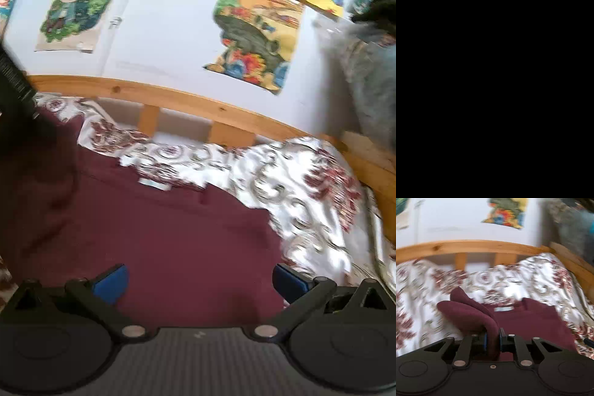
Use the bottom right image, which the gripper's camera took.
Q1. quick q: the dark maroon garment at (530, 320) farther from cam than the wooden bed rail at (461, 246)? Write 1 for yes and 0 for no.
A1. 0

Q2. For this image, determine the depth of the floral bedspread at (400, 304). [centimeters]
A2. Depth: 24.6 cm.

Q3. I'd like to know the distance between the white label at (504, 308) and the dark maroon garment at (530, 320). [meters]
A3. 0.087 m or so.

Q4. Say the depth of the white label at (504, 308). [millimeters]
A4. Its depth is about 337 mm.

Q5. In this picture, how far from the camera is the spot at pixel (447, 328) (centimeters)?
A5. Looks like 27.5 cm.

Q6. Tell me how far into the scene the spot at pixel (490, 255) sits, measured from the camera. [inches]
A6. I'd estimate 20.5 in.

